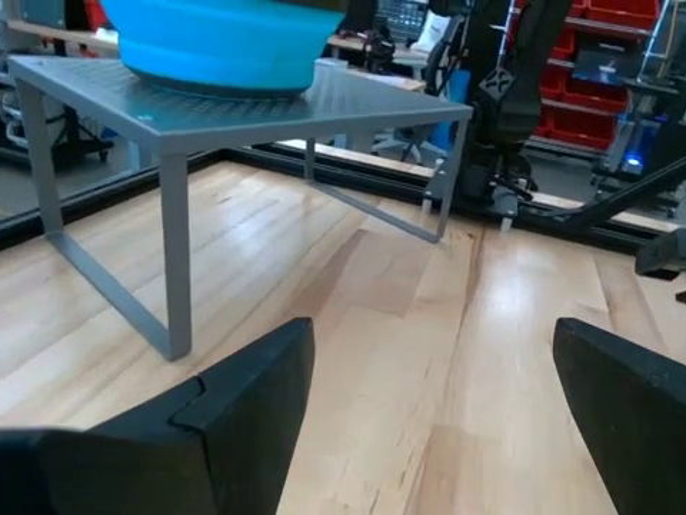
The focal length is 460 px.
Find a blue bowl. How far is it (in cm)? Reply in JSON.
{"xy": [217, 47], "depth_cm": 29.2}
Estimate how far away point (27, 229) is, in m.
0.41
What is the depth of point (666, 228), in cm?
66.7
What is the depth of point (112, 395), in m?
0.28
